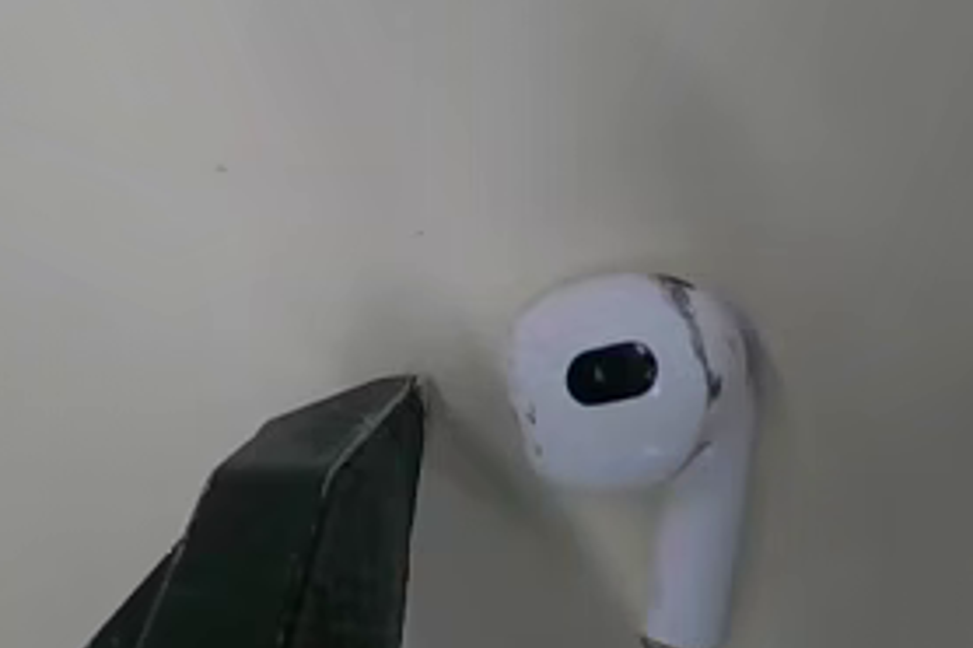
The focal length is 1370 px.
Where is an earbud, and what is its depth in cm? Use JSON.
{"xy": [631, 362], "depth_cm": 10.4}
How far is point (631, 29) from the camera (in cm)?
10.1
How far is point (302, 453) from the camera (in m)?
0.085
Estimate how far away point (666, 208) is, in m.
0.105
